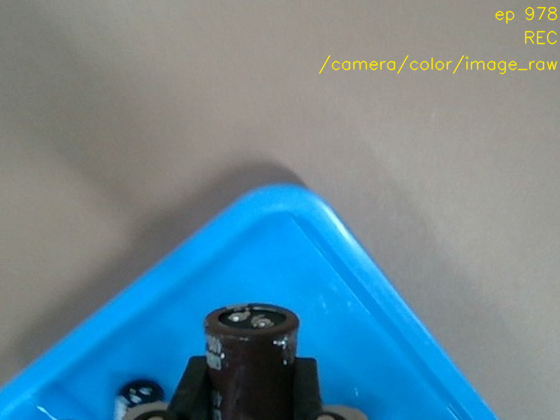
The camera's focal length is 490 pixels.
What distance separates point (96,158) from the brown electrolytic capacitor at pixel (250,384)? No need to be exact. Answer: Around 19cm.
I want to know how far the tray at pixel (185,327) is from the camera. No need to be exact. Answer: Around 31cm.
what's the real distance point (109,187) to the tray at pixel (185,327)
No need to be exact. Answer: Around 10cm.
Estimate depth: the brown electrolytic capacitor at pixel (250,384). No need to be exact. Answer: Around 14cm.
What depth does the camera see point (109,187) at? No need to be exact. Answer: Around 29cm.
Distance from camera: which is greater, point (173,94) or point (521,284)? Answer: Point (521,284).
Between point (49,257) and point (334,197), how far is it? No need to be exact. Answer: Around 18cm.
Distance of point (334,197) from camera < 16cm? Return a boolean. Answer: False
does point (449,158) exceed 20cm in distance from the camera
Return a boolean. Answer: True
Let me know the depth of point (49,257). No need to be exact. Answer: Around 29cm.
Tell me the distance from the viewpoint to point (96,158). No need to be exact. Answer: Around 28cm.
